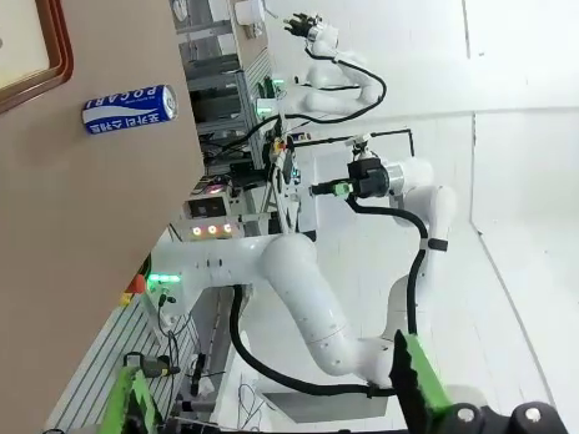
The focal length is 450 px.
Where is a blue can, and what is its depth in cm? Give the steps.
Location: (129, 109)
Edge pixels: (125, 92), (133, 128)
Apparent size = √((133 − 125)² + (128 − 92)²) = 37 px
Physical size ≈ 5.1 cm
Depth = focal length × physical size ÷ apparent size = 450 × 5.1 ÷ 37 = 62.0 cm
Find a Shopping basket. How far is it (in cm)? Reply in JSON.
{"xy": [55, 43], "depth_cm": 23.9}
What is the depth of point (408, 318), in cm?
97.4
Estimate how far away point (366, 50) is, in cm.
353.0
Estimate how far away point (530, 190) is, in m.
3.892
